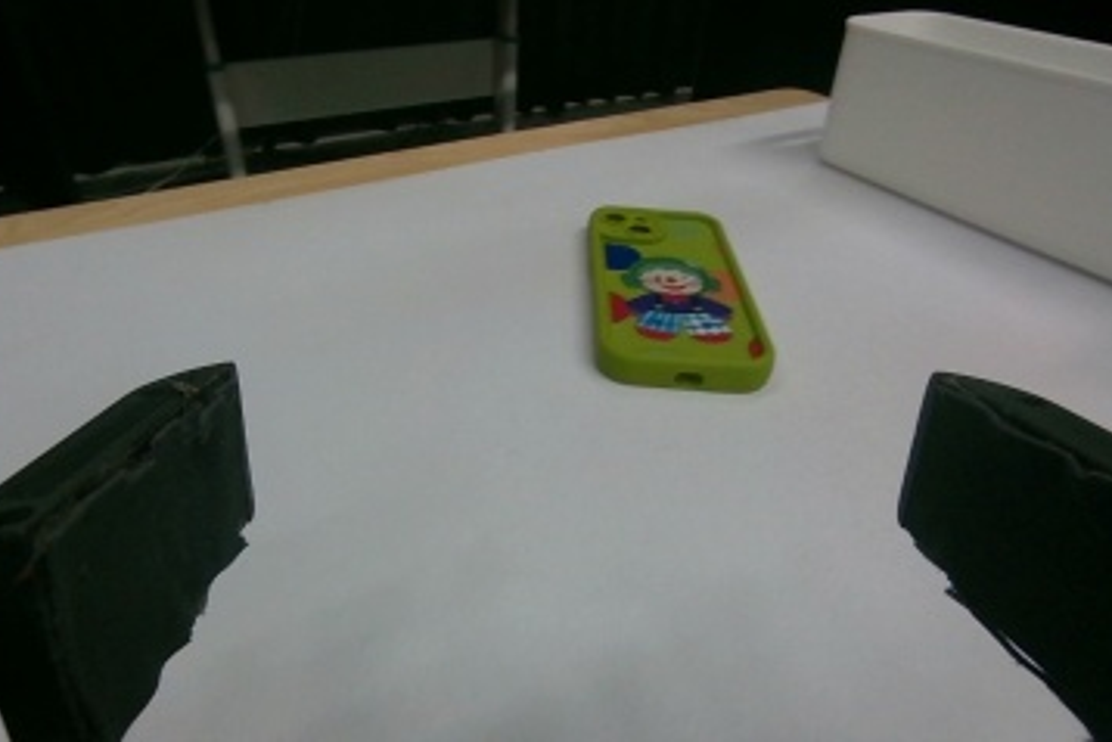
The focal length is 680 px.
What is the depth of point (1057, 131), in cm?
36.0
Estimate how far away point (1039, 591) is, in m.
0.071
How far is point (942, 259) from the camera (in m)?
0.384
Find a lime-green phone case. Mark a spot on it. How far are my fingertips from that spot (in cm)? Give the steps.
Where the fingertips would meet: pixel (570, 415), depth ≈ 11.4 cm
Lime-green phone case: pixel (684, 339), depth ≈ 29.3 cm
Forward = object depth - fingertip depth = 29.3 - 11.4 = 17.9 cm
Right of the fingertips ≈ 6.5 cm
Down from the fingertips ≈ -2.1 cm
Total distance = sqrt(forward^2 + right^2 + down^2) = sqrt(17.9^2 + 6.5^2 + (-2.1)^2) = 19.2 cm
